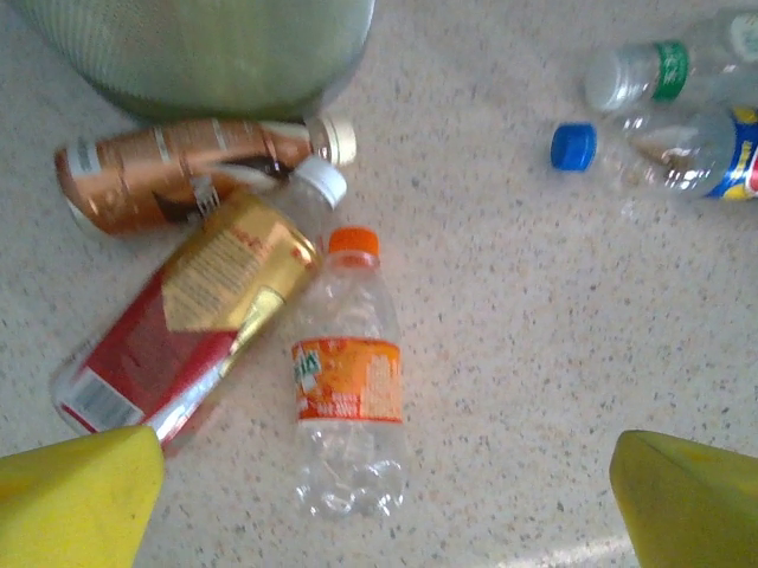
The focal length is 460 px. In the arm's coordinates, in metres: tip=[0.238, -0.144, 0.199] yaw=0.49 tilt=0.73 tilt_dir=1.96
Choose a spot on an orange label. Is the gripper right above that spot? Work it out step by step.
Orange label: pixel (346, 375)
Where the gripper would land: (360, 422)
Error right in the picture ≈ -0.007 m
Error up in the picture ≈ 0.023 m
Picture right, in the arm's axes = (cos(yaw), sin(yaw)) = (cos(0.49), sin(0.49)) = (0.882, 0.471)
Picture up, in the arm's axes = (-sin(yaw), cos(yaw)) = (-0.471, 0.882)
Move = error right × picture right + error up × picture up = -0.007 × (0.882, 0.471) + 0.023 × (-0.471, 0.882) = (-0.017, 0.017) m
New position = tip + move = (0.238, -0.144) + (-0.017, 0.017) = (0.221, -0.127) m
Length of the move = √((-0.017)² + 0.017²) = 0.024 m
Lined up (within 0.02 m)? 0.024 ≥ 0.02, so no
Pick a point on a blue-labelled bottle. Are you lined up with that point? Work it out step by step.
Blue-labelled bottle: pixel (685, 150)
Where the gripper would land: (360, 422)
Error right in the picture ≈ 0.199 m
Error up in the picture ≈ 0.163 m
Picture right, in the arm's axes = (cos(yaw), sin(yaw)) = (cos(0.49), sin(0.49)) = (0.882, 0.471)
Picture up, in the arm's axes = (-sin(yaw), cos(yaw)) = (-0.471, 0.882)
Move = error right × picture right + error up × picture up = 0.199 × (0.882, 0.471) + 0.163 × (-0.471, 0.882) = (0.099, 0.237) m
New position = tip + move = (0.238, -0.144) + (0.099, 0.237) = (0.337, 0.093) m
Length of the move = √(0.099² + 0.237²) = 0.257 m
Lined up (within 0.02 m)? 0.257 ≥ 0.02, so no
